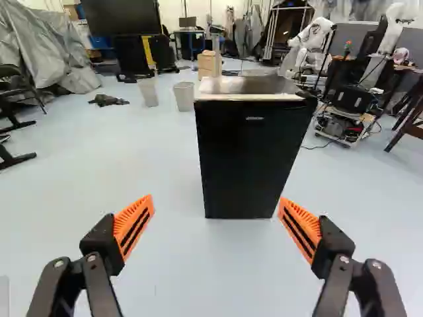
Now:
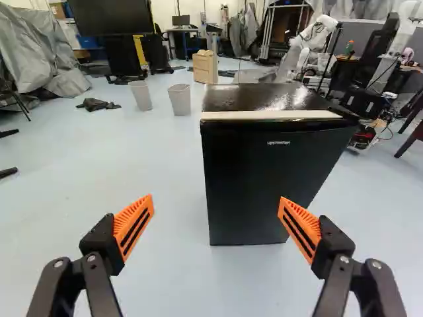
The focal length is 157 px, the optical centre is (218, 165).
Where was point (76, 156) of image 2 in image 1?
[89, 144]
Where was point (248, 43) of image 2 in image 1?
[252, 44]
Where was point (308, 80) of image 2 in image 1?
[305, 78]
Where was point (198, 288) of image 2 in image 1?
[193, 249]
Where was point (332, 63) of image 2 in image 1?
[328, 62]
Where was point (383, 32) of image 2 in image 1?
[377, 32]
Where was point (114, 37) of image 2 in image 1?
[124, 37]
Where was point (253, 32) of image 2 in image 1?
[258, 33]
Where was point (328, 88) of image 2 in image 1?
[325, 86]
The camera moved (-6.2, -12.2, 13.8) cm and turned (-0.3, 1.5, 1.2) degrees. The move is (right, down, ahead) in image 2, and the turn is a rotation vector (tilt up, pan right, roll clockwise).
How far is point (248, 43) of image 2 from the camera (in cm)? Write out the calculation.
Same point in image 1: (252, 44)
Lens distortion: small
Without the rotation = (252, 44) rotated by (0.3, -1.5, -1.2) degrees = (245, 43)
Disparity in x = 245 - 248 = -3 px, too small to triangulate
Estimated depth ≈ 624.2 cm
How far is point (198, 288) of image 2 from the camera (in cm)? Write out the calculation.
Same point in image 1: (193, 249)
Lens distortion: small
Without the rotation = (193, 249) rotated by (0.3, -1.5, -1.2) degrees = (191, 249)
Disparity in y = 249 - 288 = -39 px
Pixels from centre = 249 - 165 = 84 px
Depth = (focal length × move down - pixels from centre × move ahead) / disparity = (157 × (-12.2) - 84 × 13.8) / (-39) = (-1915.4 - 1159.2) / (-39) = -3074.6 / (-39) = 78.8 cm
